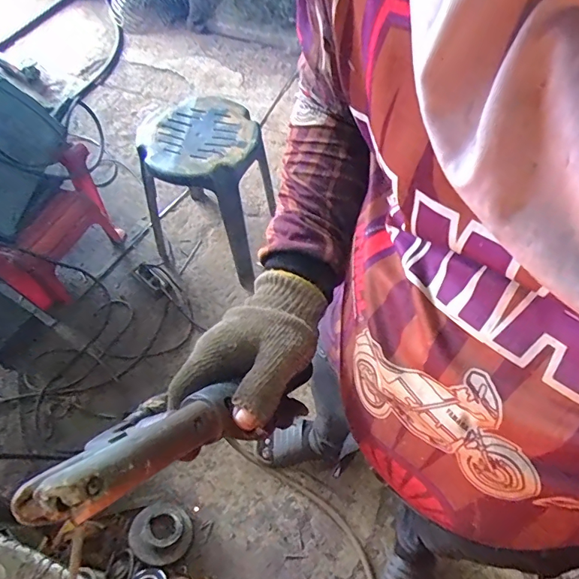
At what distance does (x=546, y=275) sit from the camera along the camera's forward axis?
172 mm

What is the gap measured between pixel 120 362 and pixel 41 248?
39.8cm

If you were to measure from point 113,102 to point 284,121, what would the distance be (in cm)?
70.7

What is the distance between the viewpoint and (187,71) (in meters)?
1.993

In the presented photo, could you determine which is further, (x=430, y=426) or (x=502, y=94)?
(x=430, y=426)

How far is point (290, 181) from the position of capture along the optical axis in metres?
0.390

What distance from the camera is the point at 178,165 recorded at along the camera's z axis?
1.108 m

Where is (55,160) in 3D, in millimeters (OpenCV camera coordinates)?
(-670, -371, 1292)

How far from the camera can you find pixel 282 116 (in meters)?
1.872

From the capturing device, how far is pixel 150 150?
44.70 inches

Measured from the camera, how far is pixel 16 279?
1.286m

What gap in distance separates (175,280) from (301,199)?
114.1 centimetres

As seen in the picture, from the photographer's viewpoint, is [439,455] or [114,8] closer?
[439,455]

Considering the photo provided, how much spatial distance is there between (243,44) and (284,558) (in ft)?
6.670

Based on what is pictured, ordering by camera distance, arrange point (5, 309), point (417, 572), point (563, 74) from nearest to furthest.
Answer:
1. point (563, 74)
2. point (417, 572)
3. point (5, 309)

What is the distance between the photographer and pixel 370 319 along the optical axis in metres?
0.283

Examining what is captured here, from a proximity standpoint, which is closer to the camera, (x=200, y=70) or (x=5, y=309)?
(x=5, y=309)

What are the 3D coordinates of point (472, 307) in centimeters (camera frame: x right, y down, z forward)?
(9.6, 0.9, 23.5)

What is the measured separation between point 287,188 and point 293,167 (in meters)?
0.019

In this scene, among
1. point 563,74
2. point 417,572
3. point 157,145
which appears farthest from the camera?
point 157,145

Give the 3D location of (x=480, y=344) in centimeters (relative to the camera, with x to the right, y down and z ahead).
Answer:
(9.9, 2.9, 23.4)

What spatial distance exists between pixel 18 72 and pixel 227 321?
195.7 cm

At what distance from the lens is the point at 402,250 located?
270 millimetres
